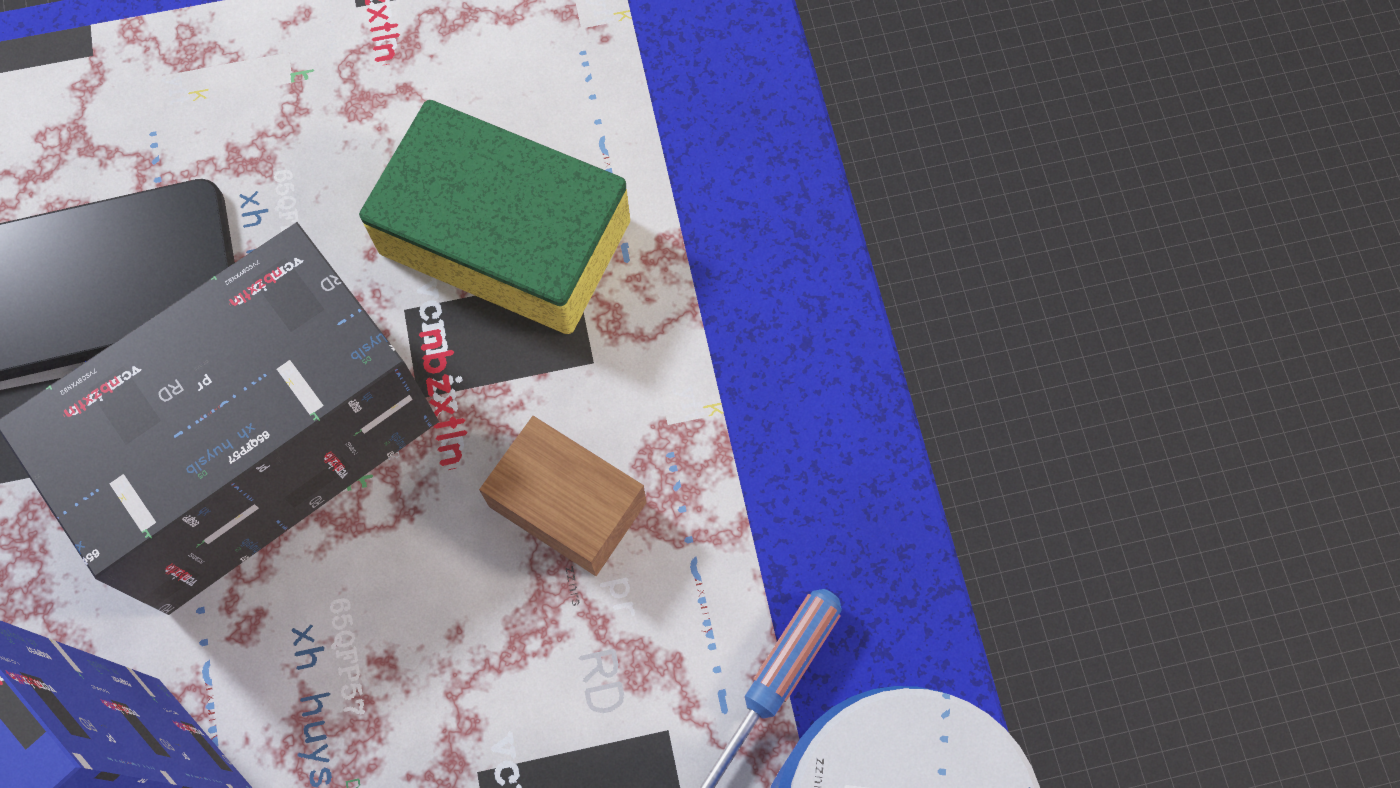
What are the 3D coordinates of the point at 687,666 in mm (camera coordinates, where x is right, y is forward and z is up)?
(-5, 546, -105)

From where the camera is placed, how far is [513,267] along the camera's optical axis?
0.561 metres

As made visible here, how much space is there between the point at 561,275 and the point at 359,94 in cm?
14.8

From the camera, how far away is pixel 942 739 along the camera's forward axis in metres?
0.392

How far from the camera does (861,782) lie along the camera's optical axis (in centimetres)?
38.9

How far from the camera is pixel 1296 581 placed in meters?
1.447

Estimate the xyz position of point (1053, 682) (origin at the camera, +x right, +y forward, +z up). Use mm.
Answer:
(354, 1415, -289)

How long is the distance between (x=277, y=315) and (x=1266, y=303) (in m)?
1.291

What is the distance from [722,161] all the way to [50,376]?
11.70 inches

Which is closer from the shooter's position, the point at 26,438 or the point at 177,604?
the point at 26,438

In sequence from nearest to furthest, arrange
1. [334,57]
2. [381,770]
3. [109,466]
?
[109,466] → [381,770] → [334,57]

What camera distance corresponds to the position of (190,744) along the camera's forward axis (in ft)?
1.648

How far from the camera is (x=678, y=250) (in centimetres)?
60.4

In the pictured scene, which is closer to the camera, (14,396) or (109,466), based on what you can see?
(109,466)

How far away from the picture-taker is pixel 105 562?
0.488 metres

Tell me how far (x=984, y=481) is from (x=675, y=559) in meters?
0.973

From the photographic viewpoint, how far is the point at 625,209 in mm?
590
